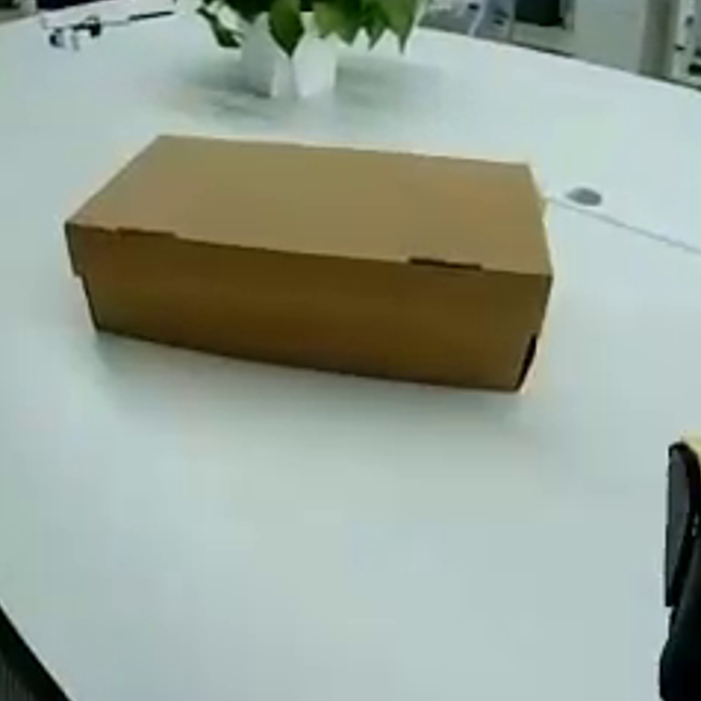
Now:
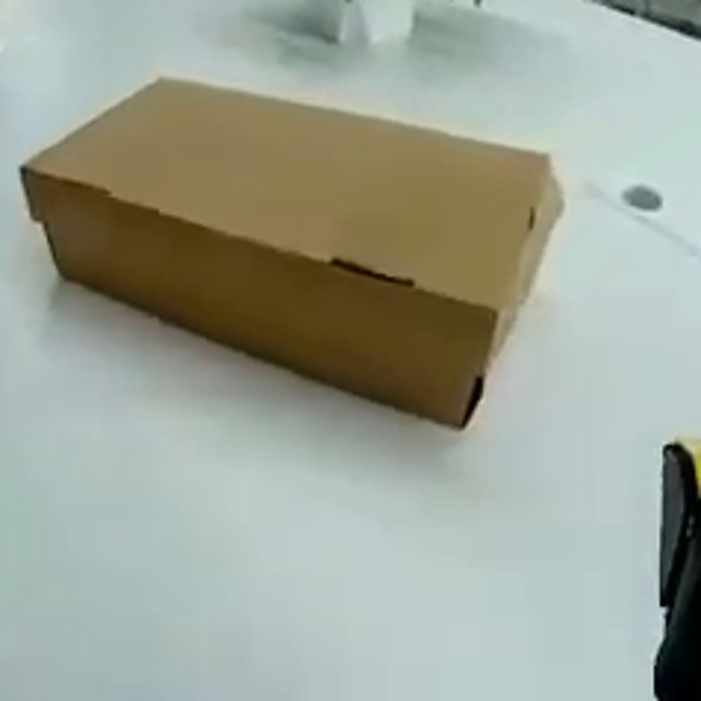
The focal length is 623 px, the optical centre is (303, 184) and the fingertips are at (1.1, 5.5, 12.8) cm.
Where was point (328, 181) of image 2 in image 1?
[366, 202]
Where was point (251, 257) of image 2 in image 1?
[317, 273]
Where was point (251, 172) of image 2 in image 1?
[296, 203]
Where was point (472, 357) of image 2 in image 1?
[529, 322]
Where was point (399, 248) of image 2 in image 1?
[447, 243]
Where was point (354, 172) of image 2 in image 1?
[384, 193]
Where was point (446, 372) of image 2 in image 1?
[503, 341]
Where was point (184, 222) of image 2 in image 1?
[256, 250]
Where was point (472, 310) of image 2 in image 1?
[532, 279]
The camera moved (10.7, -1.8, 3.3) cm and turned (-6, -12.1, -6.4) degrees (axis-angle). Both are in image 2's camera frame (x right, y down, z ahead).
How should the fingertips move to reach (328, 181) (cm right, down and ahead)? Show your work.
In image 1: (366, 202)
Lens distortion: small
With the camera's turn undone = (366, 202) rotated by (6, 12.1, 6.4) degrees = (505, 151)
Disparity in x = 505 - 328 = 177 px
Pixels from centre = 505 - 303 = 202 px
Depth = (focal length · move right - pixels from centre · move ahead) / disparity = (623 · 10.7 - 202 · 3.3) / 177 = (6666.1 - 666.6) / 177 = 5999.5 / 177 = 33.9 cm
Right of the camera = (x - centre x) · depth / focal length = (328 - 303) · 33.9 / 623 = 1.4 cm
Down from the camera = (y - centre y) · depth / focal length = (181 - 184) · 33.9 / 623 = -0.2 cm
Offset = (right, down, depth) - fingertips = (1.4, -0.2, 33.9) - (1.1, 5.5, 12.8) = (0.3, -5.7, 21.1) cm
Between the fingers? no
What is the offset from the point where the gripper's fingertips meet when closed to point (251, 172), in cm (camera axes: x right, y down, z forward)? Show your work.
In image 1: (296, 203)
Lens distortion: small
With the camera's turn undone = (296, 203) rotated by (6, 12.1, 6.4) degrees = (431, 144)
Disparity in x = 431 - 251 = 180 px
Pixels from centre = 431 - 303 = 128 px
Depth = (focal length · move right - pixels from centre · move ahead) / disparity = (623 · 10.7 - 128 · 3.3) / 180 = (6666.1 - 422.4) / 180 = 6243.7 / 180 = 34.7 cm
Right of the camera = (x - centre x) · depth / focal length = (251 - 303) · 34.7 / 623 = -2.9 cm
Down from the camera = (y - centre y) · depth / focal length = (172 - 184) · 34.7 / 623 = -0.7 cm
Offset = (right, down, depth) - fingertips = (-2.9, -0.7, 34.7) - (1.1, 5.5, 12.8) = (-4.0, -6.2, 21.9) cm
Between the fingers? no
